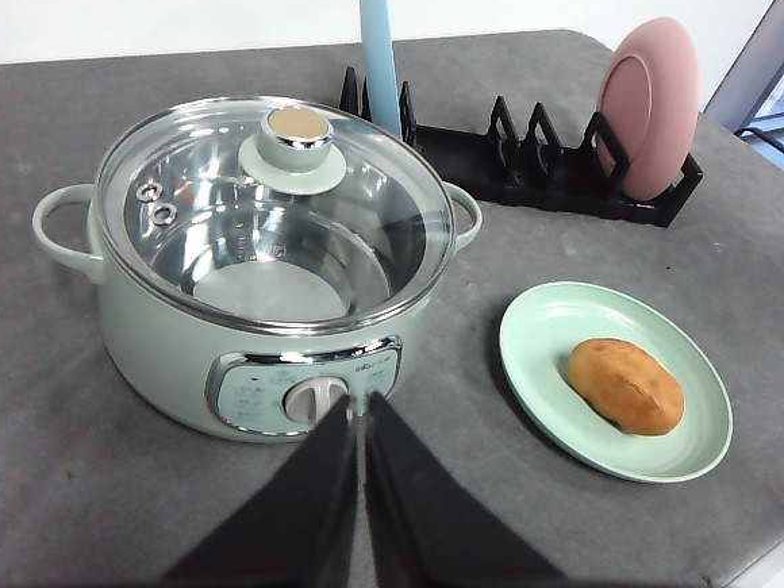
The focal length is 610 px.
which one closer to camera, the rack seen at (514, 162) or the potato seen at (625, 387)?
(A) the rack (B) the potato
B

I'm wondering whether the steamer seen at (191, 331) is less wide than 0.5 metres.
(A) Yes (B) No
A

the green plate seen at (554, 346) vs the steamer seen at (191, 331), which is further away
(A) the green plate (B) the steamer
A

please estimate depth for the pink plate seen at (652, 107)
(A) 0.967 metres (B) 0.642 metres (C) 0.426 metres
B

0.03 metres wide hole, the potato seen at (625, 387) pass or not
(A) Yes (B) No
B

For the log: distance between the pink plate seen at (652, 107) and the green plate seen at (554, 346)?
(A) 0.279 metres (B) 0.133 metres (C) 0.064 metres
A

